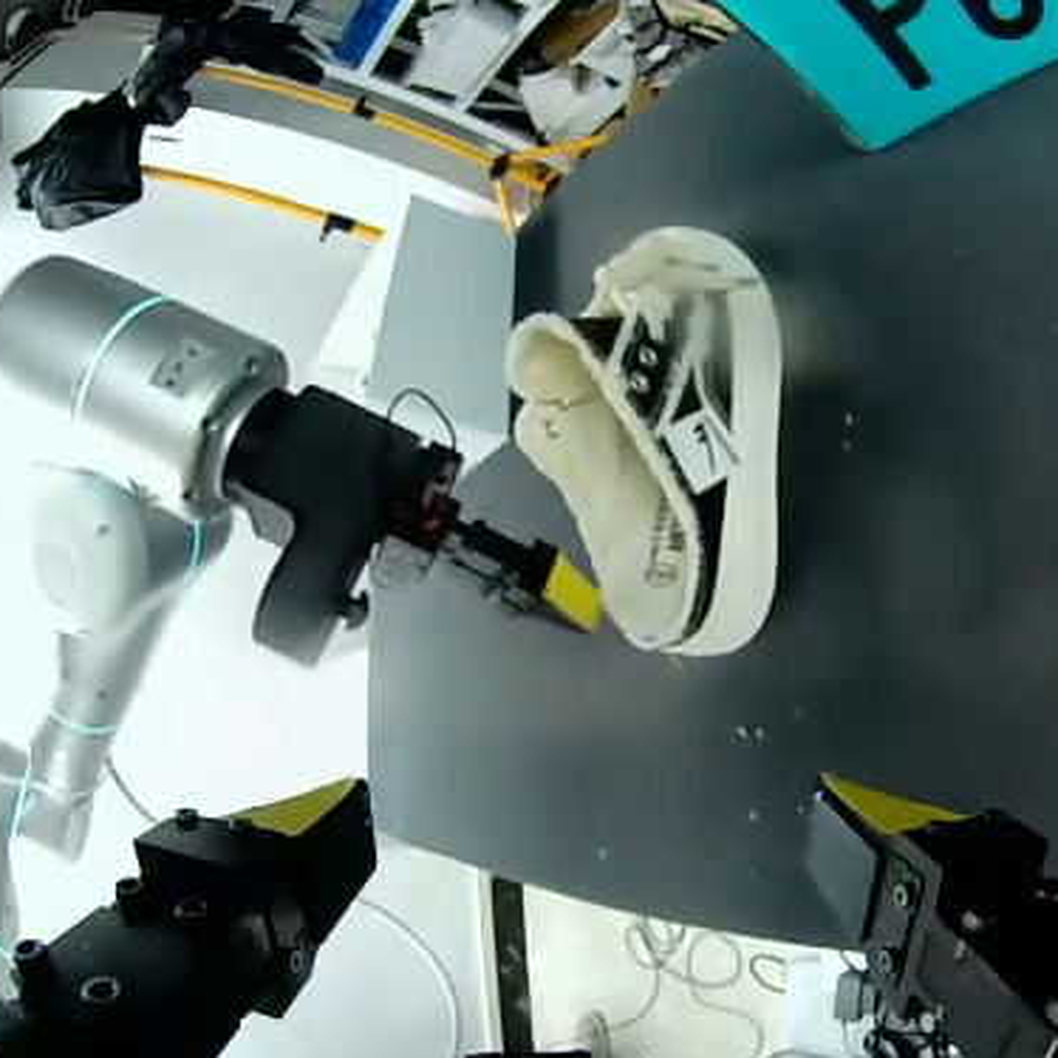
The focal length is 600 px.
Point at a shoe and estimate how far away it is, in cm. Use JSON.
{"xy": [652, 391], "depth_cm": 26.4}
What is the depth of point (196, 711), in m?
1.274
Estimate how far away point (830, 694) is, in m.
0.254
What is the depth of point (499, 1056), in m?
1.130
